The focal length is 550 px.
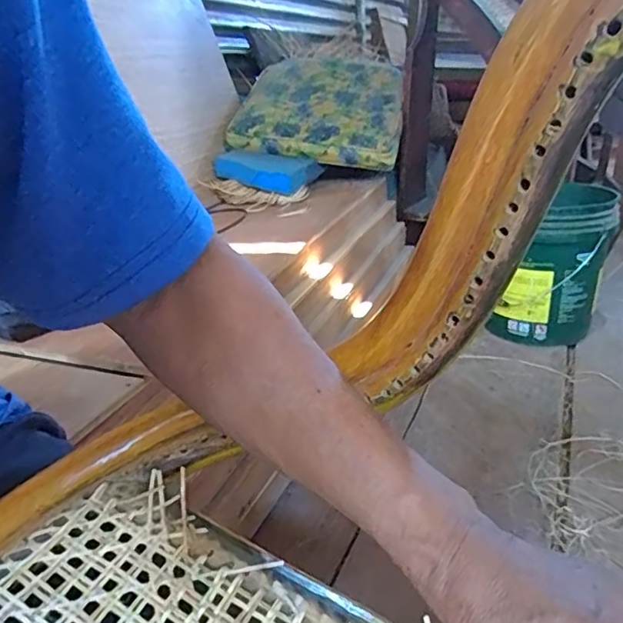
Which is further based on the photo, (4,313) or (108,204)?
(4,313)

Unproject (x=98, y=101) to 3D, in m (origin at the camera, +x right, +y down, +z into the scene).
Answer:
(-0.090, -0.089, 0.235)

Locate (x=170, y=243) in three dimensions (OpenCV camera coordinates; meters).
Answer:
(-0.068, -0.033, 0.267)

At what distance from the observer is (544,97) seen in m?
0.227

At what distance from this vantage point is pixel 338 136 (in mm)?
1418

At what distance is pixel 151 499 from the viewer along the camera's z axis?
0.340 metres

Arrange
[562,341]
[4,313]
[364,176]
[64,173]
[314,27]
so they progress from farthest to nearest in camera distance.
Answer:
[314,27]
[364,176]
[562,341]
[4,313]
[64,173]

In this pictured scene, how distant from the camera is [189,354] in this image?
30.0 cm

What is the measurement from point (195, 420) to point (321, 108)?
1318 mm

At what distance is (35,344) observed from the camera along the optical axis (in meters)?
0.741

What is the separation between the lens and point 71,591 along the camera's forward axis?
0.983 ft

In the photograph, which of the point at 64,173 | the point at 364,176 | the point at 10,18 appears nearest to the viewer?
the point at 10,18

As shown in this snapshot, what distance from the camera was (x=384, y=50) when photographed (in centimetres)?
224.6

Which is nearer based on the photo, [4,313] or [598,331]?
[4,313]

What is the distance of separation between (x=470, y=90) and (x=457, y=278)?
6.943 feet

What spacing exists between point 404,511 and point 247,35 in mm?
2097

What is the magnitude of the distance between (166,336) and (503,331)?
1170 mm

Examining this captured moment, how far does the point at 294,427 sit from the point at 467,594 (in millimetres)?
109

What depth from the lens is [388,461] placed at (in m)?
0.276

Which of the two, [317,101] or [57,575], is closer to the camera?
[57,575]

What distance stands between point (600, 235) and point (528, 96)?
1.096 meters

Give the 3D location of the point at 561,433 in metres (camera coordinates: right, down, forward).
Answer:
(0.448, 0.218, 0.993)

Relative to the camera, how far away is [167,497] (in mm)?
345
